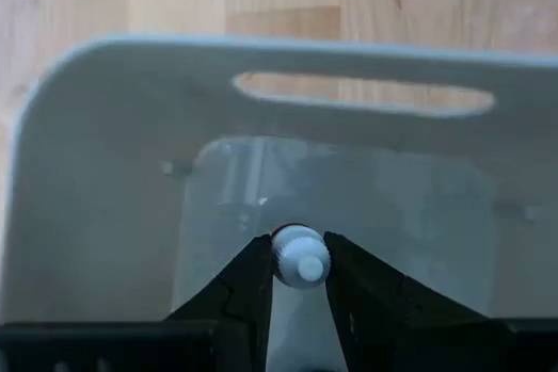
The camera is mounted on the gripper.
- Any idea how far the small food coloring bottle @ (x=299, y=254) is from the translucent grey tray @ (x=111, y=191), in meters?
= 0.058
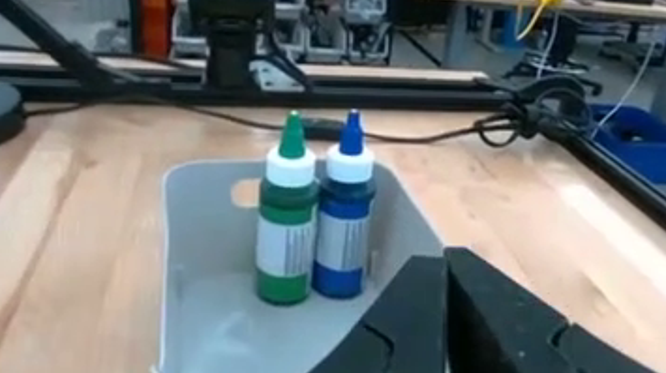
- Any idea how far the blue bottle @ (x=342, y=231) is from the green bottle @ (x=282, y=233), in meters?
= 0.036
